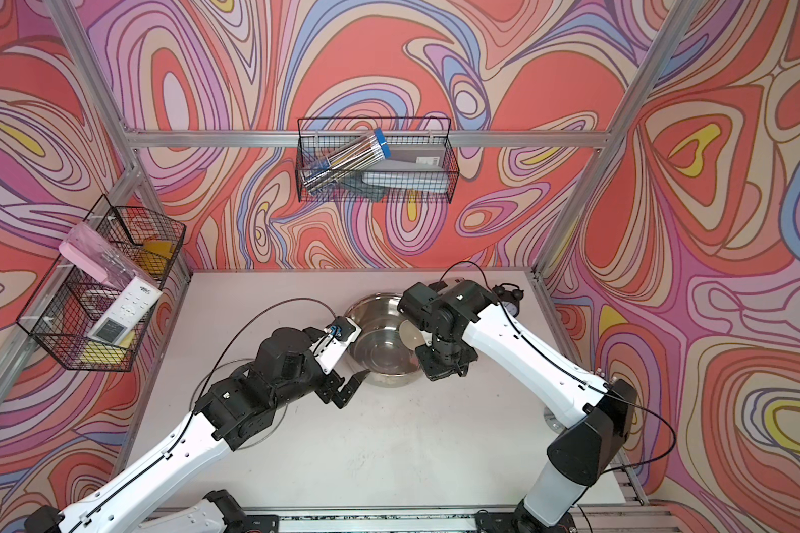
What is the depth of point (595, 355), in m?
1.003
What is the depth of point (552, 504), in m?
0.594
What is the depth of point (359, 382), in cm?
60.0
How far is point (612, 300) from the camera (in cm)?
93.0
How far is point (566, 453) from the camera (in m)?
0.477
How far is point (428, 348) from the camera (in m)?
0.705
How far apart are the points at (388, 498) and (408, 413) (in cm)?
20.1
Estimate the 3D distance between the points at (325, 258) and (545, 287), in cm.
74.5
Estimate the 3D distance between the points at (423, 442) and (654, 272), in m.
0.630
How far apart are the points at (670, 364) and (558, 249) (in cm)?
50.6
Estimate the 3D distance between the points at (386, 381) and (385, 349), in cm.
17.2
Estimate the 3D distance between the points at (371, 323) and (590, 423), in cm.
62.7
